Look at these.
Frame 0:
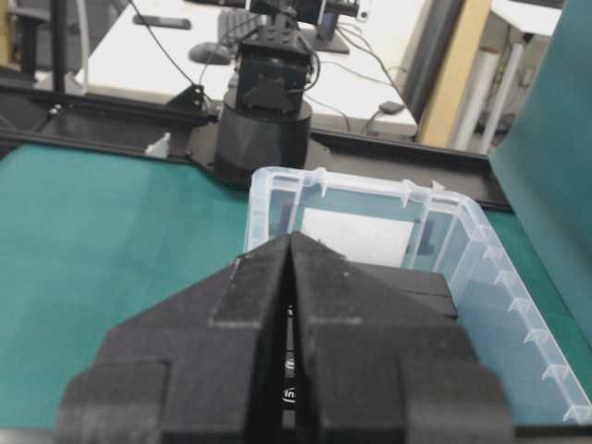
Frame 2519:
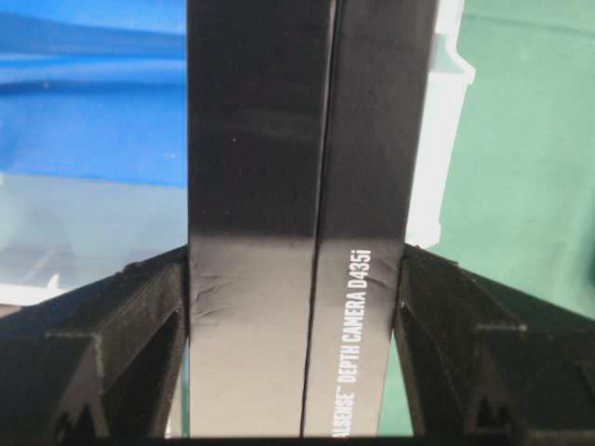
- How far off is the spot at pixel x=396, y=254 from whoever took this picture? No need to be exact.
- ~6 inches.
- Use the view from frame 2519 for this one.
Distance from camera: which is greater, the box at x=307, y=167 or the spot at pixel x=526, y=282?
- The spot at pixel x=526, y=282.
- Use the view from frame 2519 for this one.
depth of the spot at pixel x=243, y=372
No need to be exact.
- ~6 inches.
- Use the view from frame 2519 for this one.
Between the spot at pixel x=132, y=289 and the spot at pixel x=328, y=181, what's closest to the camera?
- The spot at pixel x=132, y=289.
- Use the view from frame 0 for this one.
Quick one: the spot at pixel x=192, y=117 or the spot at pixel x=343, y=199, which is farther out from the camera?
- The spot at pixel x=192, y=117.
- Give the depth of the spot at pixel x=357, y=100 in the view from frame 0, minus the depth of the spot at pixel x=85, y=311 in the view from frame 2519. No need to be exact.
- 42 inches.
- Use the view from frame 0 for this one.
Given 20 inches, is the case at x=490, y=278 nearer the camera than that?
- Yep.
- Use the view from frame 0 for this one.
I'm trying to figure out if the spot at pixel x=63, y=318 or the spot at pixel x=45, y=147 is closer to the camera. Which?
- The spot at pixel x=63, y=318.
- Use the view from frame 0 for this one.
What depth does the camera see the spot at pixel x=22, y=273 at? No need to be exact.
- ~20 inches.
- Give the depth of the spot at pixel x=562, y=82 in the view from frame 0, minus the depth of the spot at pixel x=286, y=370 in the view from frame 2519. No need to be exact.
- 20 inches.
